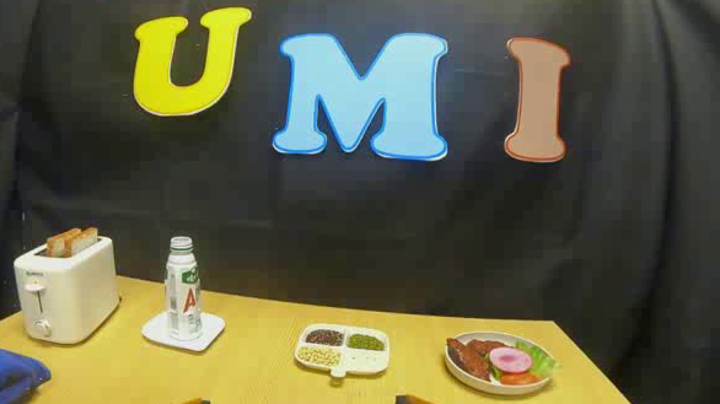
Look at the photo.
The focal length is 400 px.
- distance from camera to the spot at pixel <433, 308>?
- approx. 0.855 meters
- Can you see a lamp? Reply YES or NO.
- NO
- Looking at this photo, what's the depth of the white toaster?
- approx. 0.519 meters
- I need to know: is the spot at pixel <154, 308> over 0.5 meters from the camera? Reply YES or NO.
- YES
